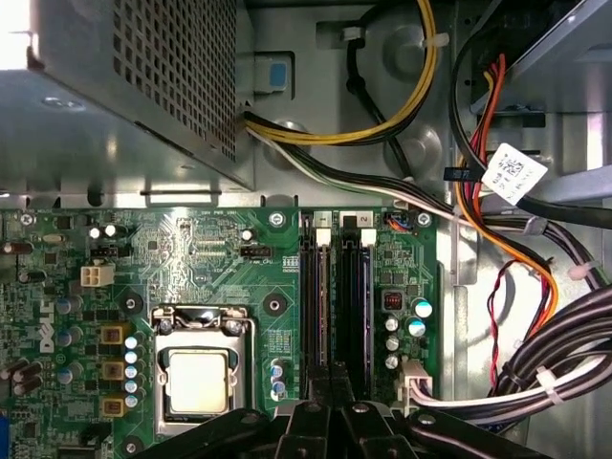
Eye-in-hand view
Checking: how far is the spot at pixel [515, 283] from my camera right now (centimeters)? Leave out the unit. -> 19.6
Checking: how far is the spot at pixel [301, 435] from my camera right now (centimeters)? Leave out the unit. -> 8.8
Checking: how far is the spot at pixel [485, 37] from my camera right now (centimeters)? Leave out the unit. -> 13.4
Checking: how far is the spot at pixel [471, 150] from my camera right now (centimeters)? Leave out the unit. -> 11.9
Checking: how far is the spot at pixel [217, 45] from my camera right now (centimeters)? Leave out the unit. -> 13.6
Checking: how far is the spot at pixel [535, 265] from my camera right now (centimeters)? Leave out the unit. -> 16.6
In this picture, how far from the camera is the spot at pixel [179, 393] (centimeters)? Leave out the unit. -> 18.7
